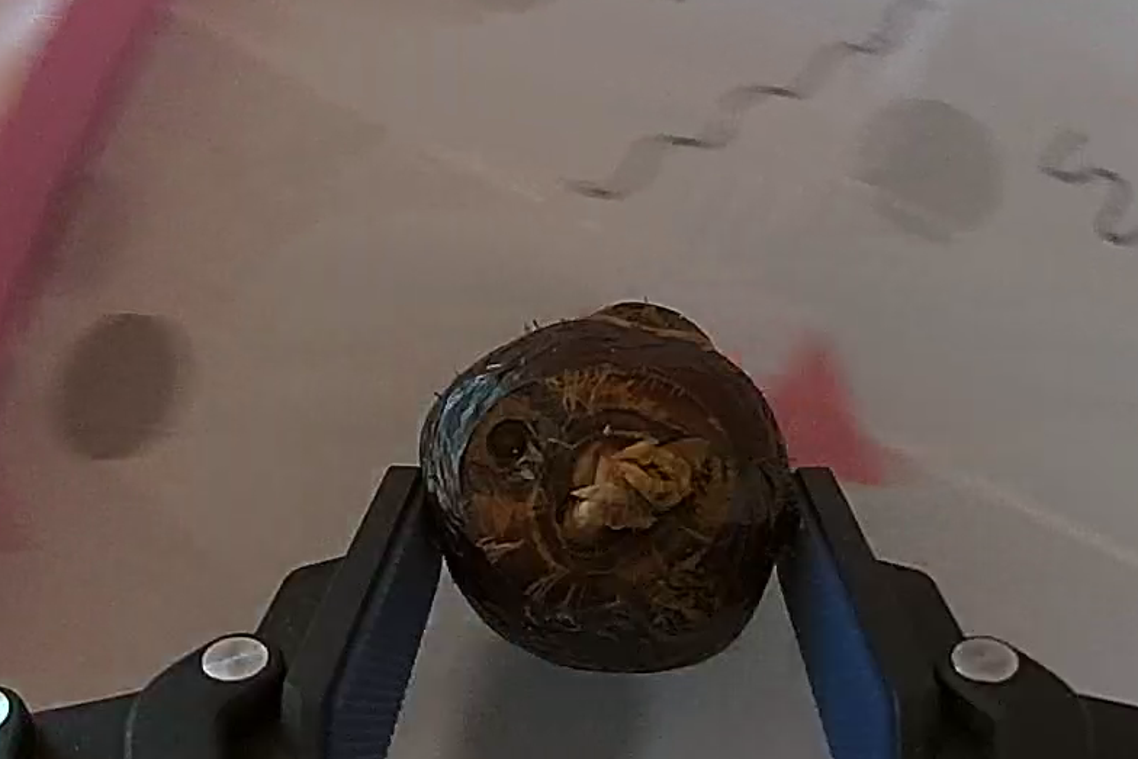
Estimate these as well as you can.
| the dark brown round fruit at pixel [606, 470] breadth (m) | 0.044 |
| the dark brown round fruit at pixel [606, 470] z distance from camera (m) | 0.101 |
